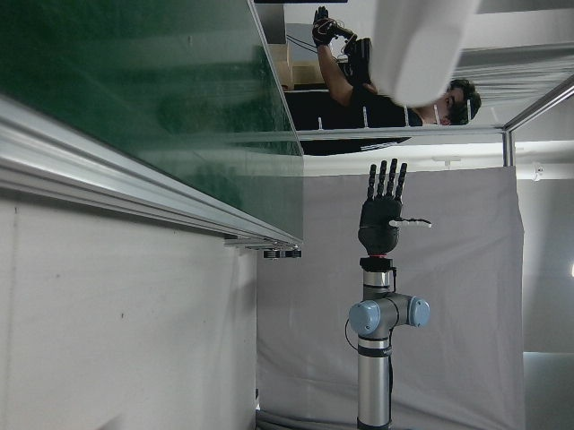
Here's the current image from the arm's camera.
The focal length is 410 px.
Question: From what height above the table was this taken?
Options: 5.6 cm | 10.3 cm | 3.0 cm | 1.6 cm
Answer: 10.3 cm

